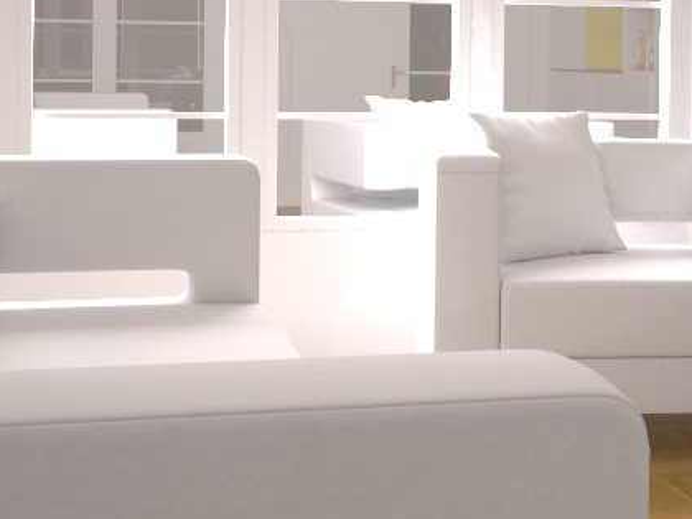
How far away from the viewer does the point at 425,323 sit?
4283 mm

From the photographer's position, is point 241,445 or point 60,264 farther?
point 60,264

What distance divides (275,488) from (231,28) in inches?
156

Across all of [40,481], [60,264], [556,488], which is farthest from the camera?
[60,264]

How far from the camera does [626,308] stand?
3.96m

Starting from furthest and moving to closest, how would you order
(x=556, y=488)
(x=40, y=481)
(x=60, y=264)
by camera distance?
1. (x=60, y=264)
2. (x=556, y=488)
3. (x=40, y=481)

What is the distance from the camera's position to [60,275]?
4924 mm

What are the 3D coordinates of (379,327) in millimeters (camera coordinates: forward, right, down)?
(5141, 120, 231)

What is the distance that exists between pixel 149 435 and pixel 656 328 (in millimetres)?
3069

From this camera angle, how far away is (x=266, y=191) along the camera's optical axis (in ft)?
16.4

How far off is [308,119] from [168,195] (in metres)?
1.64

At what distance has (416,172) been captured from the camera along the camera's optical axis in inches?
202

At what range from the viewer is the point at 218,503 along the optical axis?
107 cm

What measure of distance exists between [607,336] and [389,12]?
5.30 feet

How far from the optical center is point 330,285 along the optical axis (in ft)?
16.7

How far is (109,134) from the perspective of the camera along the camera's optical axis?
16.2ft

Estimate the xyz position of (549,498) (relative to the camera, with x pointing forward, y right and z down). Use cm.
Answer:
(112, 15, 18)

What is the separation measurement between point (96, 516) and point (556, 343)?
3007mm

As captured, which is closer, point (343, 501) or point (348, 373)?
point (343, 501)

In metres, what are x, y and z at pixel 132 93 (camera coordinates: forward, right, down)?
(4.93, -0.71, -0.56)

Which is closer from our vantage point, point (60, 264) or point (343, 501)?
point (343, 501)

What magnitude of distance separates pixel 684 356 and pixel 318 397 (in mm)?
3060

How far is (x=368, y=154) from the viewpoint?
5099mm
